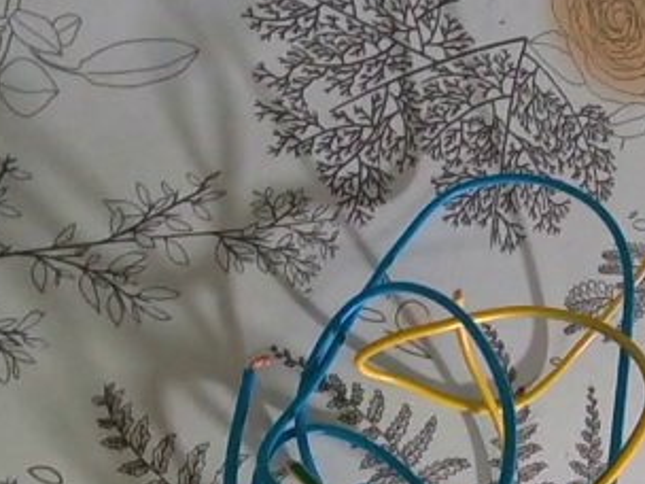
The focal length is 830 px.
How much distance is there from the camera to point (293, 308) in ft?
0.50

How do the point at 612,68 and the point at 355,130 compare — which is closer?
the point at 355,130

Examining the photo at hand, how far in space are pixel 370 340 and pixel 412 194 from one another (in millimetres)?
30

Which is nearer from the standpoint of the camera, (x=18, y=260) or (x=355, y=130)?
(x=18, y=260)

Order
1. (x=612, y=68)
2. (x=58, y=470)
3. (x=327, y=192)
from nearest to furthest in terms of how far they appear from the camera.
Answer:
(x=58, y=470)
(x=327, y=192)
(x=612, y=68)

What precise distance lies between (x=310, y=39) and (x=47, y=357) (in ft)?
0.24

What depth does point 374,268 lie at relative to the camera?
6.22 inches

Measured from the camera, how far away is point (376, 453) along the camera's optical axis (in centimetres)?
15.1

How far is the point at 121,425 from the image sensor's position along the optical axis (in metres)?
0.14

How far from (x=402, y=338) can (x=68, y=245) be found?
0.198 feet

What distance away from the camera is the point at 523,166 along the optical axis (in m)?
0.17

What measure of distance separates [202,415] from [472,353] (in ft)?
0.17

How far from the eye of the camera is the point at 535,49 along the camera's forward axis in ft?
0.58

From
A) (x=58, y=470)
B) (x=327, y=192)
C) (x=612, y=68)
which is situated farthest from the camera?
(x=612, y=68)

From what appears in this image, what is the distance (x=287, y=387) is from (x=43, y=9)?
7.7cm

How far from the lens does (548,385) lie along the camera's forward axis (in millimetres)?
164

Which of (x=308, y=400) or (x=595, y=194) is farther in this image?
(x=595, y=194)

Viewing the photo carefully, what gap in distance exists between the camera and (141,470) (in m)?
0.14

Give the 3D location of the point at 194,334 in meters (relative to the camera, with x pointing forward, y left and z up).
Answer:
(0.146, 0.021, -0.016)

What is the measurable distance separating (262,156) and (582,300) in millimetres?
74

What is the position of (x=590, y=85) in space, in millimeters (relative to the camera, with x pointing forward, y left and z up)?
(181, -61, 35)

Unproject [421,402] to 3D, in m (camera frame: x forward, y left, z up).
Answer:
(0.157, -0.019, -0.030)

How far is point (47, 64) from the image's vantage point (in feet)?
0.48
